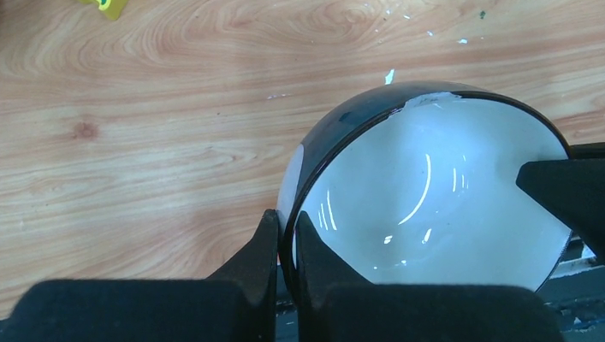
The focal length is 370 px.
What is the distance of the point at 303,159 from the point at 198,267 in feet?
0.532

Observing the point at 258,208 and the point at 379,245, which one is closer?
the point at 379,245

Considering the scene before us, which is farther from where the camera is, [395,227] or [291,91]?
[291,91]

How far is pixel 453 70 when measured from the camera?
0.276 m

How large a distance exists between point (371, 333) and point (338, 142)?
0.085 meters

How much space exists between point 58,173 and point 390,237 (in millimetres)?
216

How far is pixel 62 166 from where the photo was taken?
0.239 metres

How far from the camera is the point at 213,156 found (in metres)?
0.253

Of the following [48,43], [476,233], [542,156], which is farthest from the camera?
[48,43]

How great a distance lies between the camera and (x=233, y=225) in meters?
0.257

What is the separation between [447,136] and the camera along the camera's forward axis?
156 millimetres

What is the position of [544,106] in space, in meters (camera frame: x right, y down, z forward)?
(0.186, -0.049, 0.288)

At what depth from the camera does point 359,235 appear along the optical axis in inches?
6.58

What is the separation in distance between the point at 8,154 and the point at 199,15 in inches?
6.17

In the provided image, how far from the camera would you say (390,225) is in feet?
0.557

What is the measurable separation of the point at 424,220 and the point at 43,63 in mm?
253

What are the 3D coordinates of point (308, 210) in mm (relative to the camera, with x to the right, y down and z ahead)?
(2, 16, 152)

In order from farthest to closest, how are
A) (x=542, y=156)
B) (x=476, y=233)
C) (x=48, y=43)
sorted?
(x=48, y=43) > (x=476, y=233) > (x=542, y=156)

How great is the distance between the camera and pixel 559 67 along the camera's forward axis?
0.288m

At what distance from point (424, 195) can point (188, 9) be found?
0.642 ft

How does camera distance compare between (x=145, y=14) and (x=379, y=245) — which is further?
(x=145, y=14)

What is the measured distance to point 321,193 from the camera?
15.5cm

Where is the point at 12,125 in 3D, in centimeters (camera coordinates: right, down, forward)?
(-19.1, -3.0, 23.4)
